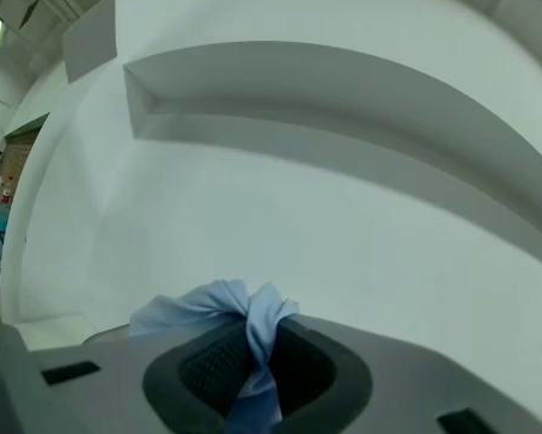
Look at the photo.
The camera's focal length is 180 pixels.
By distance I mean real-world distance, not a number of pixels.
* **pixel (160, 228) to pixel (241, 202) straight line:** 0.193 meters
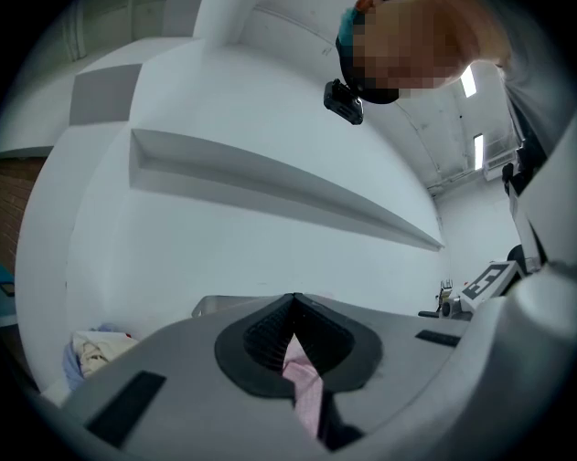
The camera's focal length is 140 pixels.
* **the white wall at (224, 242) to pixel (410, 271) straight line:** 1.728 meters
